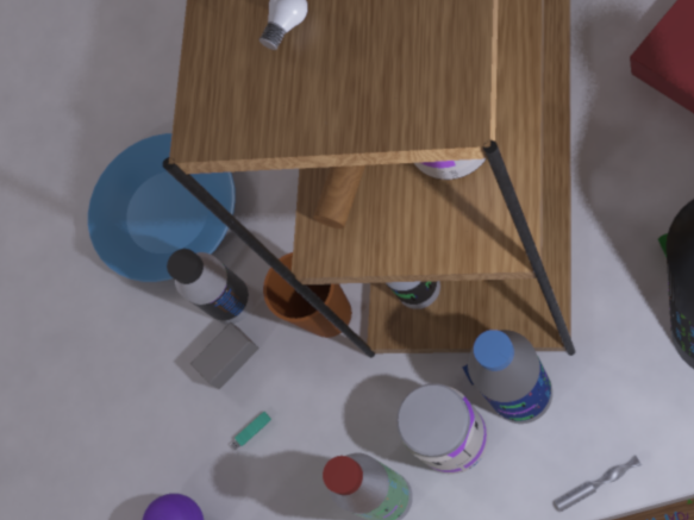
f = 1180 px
How far from the camera would you say the jar at [442, 428] is?
1: 152.9 centimeters 2: 97.9 centimeters
2
So how far is the jar at [442, 428] from the spot at pixel [327, 174]?
1: 42.1 centimeters 2: 24.0 centimeters
2
Along the viewing direction, how far away is the block at [224, 356]?
1: 69.2 centimeters 2: 113.0 centimeters
2
Which is closer to the camera if you compare the spot at pixel [245, 33] and the spot at pixel [577, 314]?
1: the spot at pixel [577, 314] 2: the spot at pixel [245, 33]
2
what depth is the spot at pixel [566, 482] at
1: 187.5 centimeters 2: 103.4 centimeters
2
Compute the depth of the spot at pixel [327, 174] in camera coordinates.
1: 389.7 centimeters 2: 186.8 centimeters 3: 89.5 centimeters
3
Please report the distance between the lens and the spot at pixel [286, 236].
1: 73.8 centimeters 2: 189.6 centimeters 3: 46.0 centimeters 4: 118.3 centimeters
4
Need the closer of the spot at pixel [138, 199] and the spot at pixel [449, 114] to the camera.
1: the spot at pixel [138, 199] 2: the spot at pixel [449, 114]
2
